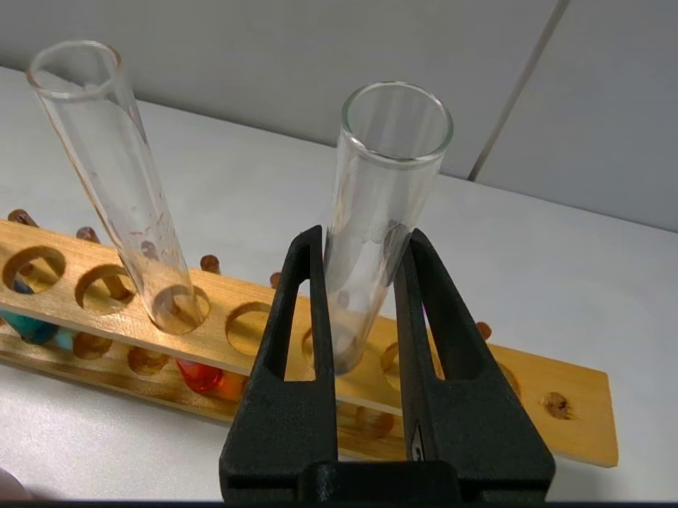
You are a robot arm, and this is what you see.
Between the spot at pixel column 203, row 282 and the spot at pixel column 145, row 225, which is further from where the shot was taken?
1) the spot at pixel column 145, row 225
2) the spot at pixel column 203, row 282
2)
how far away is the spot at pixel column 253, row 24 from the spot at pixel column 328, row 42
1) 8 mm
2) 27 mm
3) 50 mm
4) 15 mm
3)
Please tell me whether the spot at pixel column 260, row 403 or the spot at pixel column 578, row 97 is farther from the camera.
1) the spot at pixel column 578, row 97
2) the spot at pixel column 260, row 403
1)
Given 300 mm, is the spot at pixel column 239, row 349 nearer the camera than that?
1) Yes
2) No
1)
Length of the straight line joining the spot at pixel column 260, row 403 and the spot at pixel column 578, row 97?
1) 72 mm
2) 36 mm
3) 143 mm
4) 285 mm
4)
